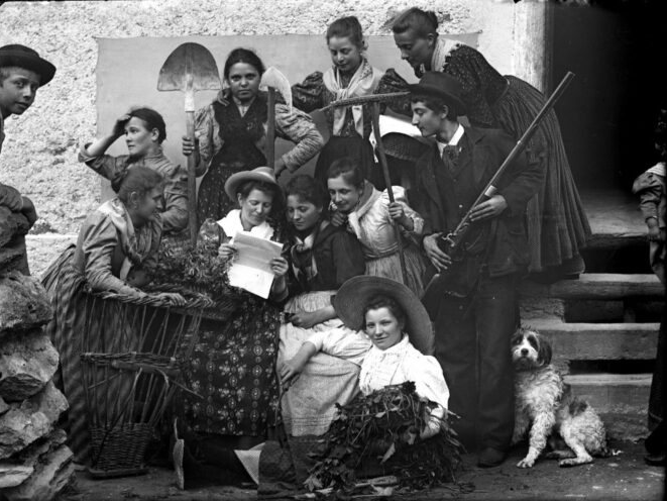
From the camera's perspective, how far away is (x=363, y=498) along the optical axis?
28.1 feet

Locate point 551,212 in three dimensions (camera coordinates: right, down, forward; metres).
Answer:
(1.43, -0.25, 9.45)

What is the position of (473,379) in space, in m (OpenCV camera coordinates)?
(0.90, 0.82, 9.22)

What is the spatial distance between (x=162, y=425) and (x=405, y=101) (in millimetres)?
2604

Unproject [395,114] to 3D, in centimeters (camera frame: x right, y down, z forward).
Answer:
(40, -89, 943)

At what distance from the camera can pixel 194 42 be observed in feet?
31.6

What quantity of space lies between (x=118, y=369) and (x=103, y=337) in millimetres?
291

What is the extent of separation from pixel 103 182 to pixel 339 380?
2.16 meters

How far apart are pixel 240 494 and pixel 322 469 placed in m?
0.54

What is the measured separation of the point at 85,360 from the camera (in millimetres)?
9042

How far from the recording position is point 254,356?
915 centimetres

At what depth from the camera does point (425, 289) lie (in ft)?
30.6

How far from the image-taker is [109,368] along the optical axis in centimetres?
902

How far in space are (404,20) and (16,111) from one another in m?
2.60

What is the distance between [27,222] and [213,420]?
1.68 meters

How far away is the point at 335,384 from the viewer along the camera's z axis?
9.06 metres

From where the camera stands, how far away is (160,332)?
9.18 meters

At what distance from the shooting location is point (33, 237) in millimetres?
9699
